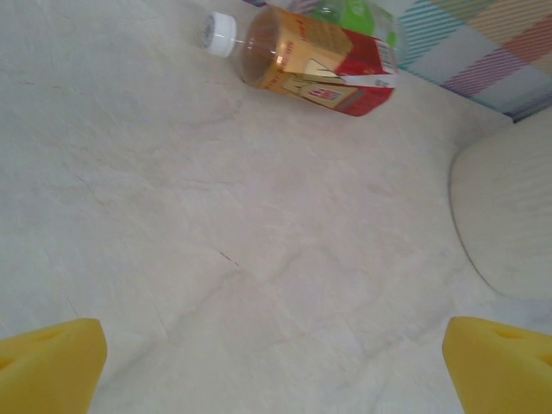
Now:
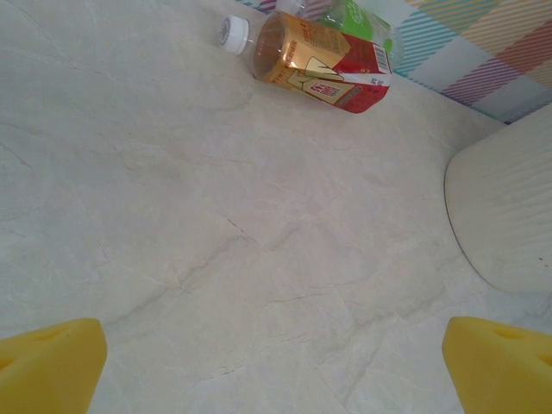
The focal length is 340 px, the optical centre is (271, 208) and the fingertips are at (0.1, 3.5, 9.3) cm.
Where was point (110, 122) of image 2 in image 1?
[75, 149]
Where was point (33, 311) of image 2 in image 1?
out of view
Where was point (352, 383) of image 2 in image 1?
out of view
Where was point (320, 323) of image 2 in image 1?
[327, 360]
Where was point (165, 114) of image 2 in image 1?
[141, 133]
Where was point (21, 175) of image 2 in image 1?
out of view
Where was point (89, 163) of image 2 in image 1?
[50, 201]
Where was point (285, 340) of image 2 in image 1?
[289, 385]
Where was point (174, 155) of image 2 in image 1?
[154, 182]
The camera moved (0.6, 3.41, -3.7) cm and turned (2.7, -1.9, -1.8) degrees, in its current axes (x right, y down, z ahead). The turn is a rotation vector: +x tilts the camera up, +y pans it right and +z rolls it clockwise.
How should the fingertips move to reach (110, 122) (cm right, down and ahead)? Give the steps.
Match in image 1: (75, 149)
Lens distortion: small
Corrected for the turn = (75, 149) rotated by (-2.7, 1.9, 1.8) degrees = (93, 161)
Parallax in y = 161 - 122 = 39 px
Pixels from centre = 161 - 208 = -47 px
Depth = (focal length × move down - pixels from centre × move ahead) / parallax = (340 × 3.41 - (-47) × (-3.7)) / 39 = (1159.4 - 173.9) / 39 = 985.5 / 39 = 25.3 cm
Right of the camera = (x - centre x) × depth / focal length = (110 - 271) × 25.3 / 340 = -12.0 cm
Down from the camera = (y - centre y) × depth / focal length = (122 - 208) × 25.3 / 340 = -6.4 cm
From the fingertips = (right, down, depth) - fingertips = (-12.0, -6.4, 25.3) - (0.1, 3.5, 9.3) = (-12.1, -9.9, 16.0) cm
Between the fingers? no
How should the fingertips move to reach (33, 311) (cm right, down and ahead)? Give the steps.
Match in image 1: out of view, so can't triangulate
Estimated depth ≈ 20.1 cm
Right of the camera ≈ -14.3 cm
Down from the camera ≈ 6.2 cm
From the fingertips = (right, down, depth) - fingertips = (-14.3, 6.2, 20.1) - (0.1, 3.5, 9.3) = (-14.4, 2.7, 10.8) cm
Between the fingers? no
